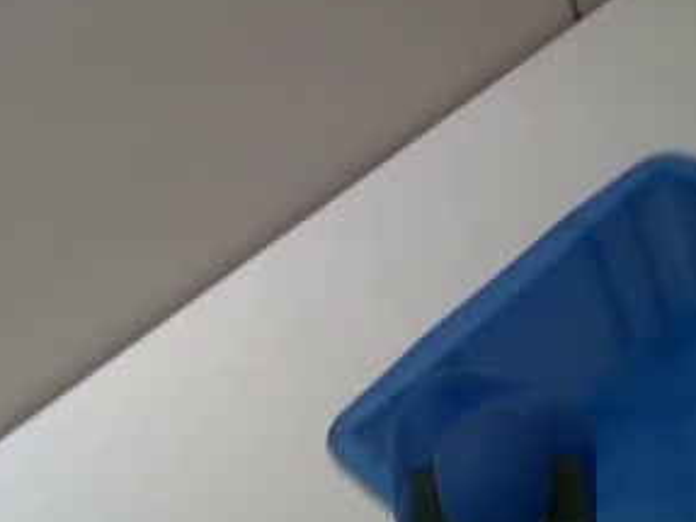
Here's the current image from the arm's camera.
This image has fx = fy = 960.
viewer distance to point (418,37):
59.0 cm
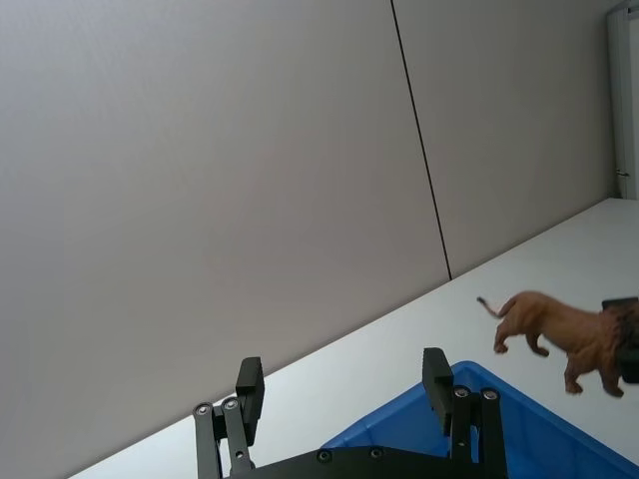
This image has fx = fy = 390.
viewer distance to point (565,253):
65.6 cm
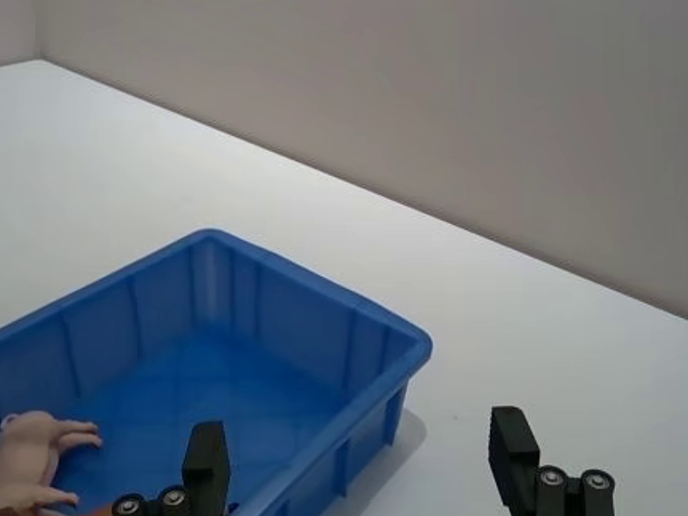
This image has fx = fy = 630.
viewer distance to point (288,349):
41.4 cm
